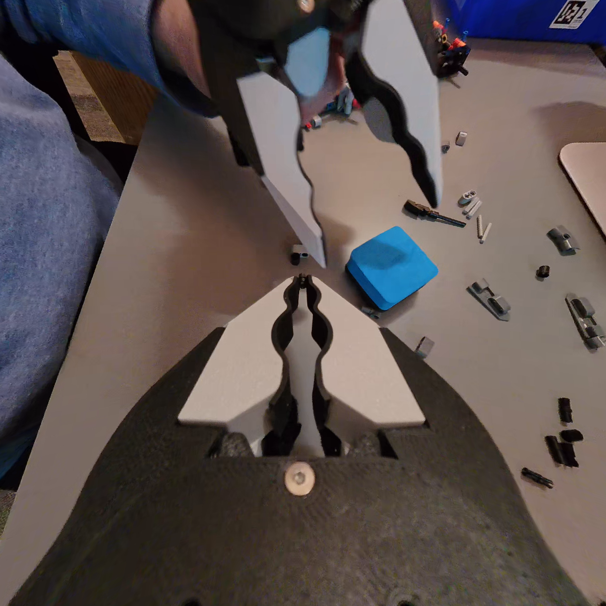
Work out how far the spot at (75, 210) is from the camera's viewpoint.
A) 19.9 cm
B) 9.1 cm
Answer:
A)
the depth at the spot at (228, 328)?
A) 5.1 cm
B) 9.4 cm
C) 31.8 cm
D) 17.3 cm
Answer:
B)
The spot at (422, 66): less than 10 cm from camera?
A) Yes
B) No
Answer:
B)
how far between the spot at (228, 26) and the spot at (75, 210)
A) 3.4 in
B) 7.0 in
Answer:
B)
